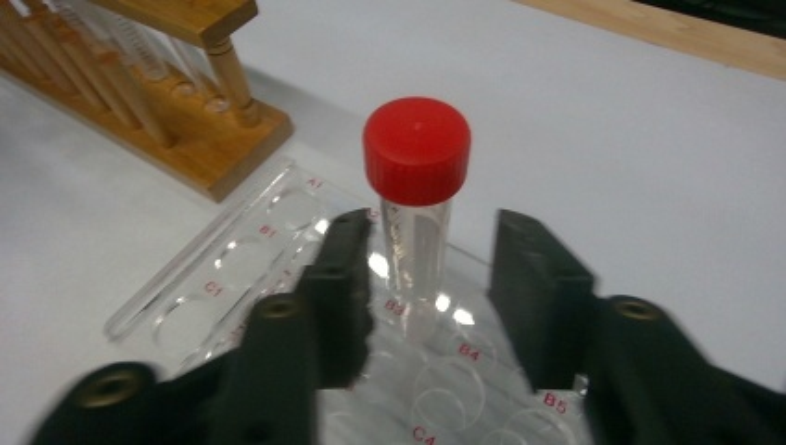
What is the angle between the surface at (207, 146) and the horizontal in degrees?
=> 1
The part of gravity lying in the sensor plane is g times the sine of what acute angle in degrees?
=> 34
